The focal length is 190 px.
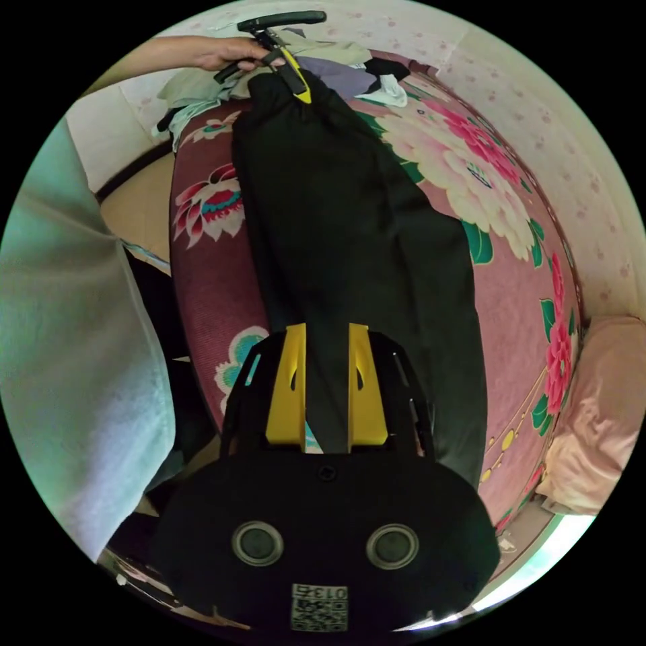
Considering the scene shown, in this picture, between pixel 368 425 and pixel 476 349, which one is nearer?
pixel 368 425

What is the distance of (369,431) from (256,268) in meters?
0.271

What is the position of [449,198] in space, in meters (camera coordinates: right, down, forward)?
(0.306, -0.321, 0.336)

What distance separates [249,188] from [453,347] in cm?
45.1

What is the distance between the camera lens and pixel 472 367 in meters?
0.290

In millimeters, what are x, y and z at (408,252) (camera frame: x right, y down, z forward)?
(139, -128, 279)

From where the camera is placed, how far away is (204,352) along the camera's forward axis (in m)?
0.262

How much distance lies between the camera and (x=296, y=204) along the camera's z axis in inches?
10.19

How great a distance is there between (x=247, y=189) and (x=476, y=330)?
0.496 m

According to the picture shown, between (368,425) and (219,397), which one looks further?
(219,397)

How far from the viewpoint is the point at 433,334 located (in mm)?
278

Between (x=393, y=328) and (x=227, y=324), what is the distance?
25.2 centimetres

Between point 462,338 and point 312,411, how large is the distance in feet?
0.945

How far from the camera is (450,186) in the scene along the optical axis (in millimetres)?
344

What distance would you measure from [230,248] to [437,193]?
0.464 m

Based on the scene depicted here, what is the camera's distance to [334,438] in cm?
25.9

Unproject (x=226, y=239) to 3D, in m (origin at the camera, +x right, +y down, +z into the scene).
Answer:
(-0.164, -0.148, 0.269)

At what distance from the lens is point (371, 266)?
0.885 feet

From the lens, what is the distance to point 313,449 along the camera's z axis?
0.265 metres

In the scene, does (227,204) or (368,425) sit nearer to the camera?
(368,425)

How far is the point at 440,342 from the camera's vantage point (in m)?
0.279
